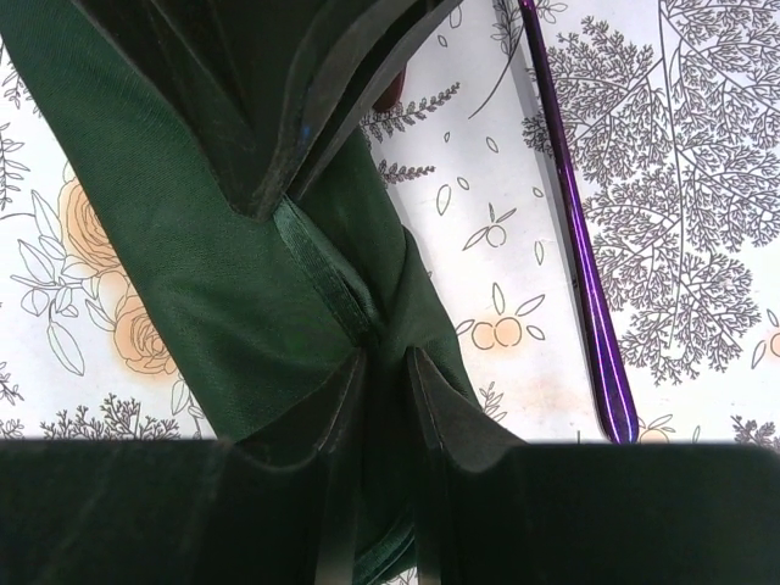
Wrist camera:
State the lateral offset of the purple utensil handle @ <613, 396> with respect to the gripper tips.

74 mm to the right

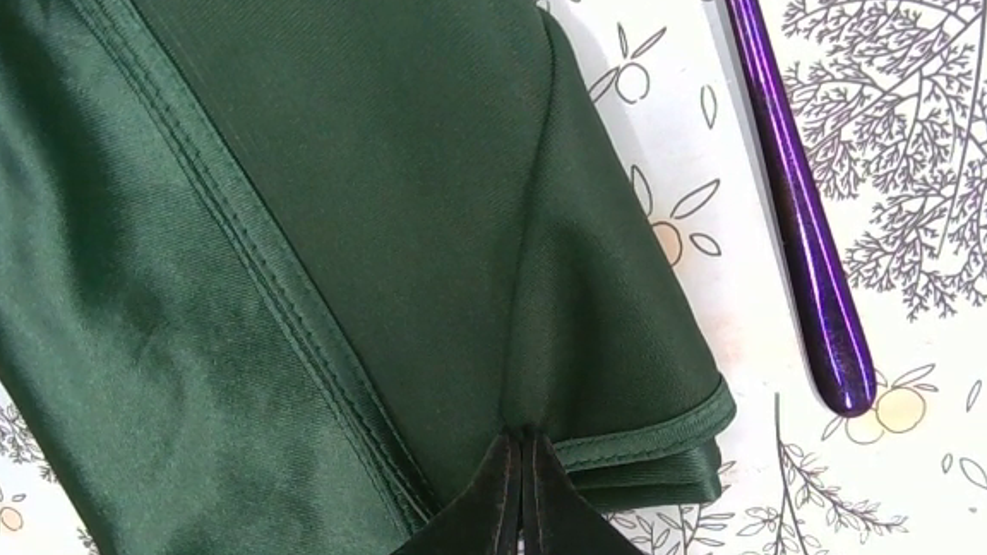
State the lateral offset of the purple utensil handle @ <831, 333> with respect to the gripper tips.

62 mm to the right

